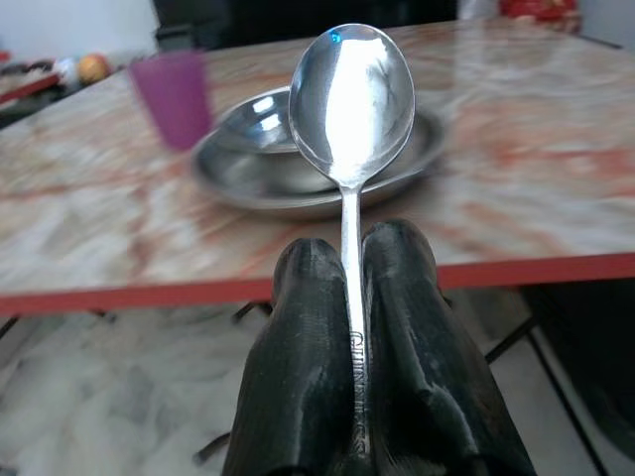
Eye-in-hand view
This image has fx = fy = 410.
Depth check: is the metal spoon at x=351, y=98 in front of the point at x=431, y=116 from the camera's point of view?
Yes.

